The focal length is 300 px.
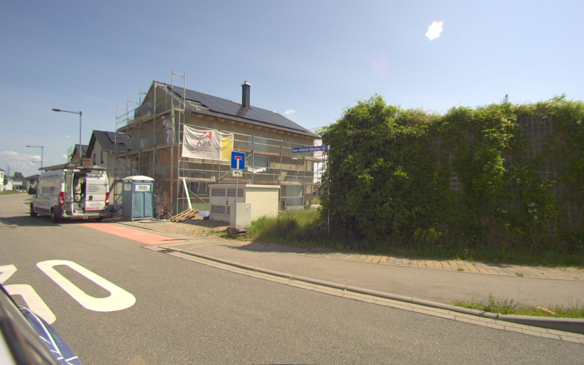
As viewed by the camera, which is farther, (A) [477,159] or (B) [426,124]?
(B) [426,124]

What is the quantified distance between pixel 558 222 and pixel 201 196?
16222 mm

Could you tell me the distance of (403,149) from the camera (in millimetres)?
8939

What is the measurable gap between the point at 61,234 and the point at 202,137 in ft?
28.1

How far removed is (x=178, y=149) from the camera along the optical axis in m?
16.5

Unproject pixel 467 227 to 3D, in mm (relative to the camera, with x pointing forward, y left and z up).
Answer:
(8316, -4924, -1234)

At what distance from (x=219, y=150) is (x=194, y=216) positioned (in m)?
4.74

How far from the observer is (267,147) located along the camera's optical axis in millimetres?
21080

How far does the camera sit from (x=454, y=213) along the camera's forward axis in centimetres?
847

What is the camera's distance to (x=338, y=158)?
9.01 meters

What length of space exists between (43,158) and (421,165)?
43517 mm

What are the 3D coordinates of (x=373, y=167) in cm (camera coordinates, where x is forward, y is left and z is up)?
(869, -247, 39)

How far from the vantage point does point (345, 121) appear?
9.35 meters

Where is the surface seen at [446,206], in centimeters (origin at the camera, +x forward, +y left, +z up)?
(849, -447, -69)

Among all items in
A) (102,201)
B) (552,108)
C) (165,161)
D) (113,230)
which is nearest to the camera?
(552,108)

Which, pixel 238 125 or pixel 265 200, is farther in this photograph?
pixel 238 125

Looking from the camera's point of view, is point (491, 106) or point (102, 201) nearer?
point (491, 106)

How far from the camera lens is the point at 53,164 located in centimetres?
1564

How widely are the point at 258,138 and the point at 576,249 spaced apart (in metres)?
17.3

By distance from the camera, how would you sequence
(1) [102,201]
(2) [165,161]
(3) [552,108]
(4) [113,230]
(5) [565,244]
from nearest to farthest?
(5) [565,244], (3) [552,108], (4) [113,230], (1) [102,201], (2) [165,161]

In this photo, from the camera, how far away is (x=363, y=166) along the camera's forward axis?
8.60 meters

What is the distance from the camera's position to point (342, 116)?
9310 millimetres

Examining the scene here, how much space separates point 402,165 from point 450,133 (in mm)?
1600
